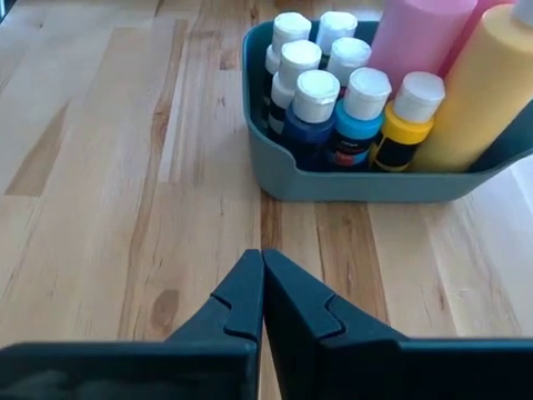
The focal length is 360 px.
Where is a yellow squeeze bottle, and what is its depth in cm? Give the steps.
Location: (498, 77)
Opposite edges: (457, 56), (519, 111)
Size in pixels = √((519 - 457)² + (111 - 56)²) = 83 px
Physical size ≈ 5.0 cm
Depth = focal length × physical size / size in pixels = 360 × 5.0 / 83 = 21.7 cm
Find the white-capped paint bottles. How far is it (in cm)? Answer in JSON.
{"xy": [314, 98], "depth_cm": 23.4}
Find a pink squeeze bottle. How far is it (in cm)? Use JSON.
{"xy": [422, 40], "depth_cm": 22.1}
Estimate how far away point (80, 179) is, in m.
0.306
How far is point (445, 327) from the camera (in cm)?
24.1
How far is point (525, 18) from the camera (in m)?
0.187
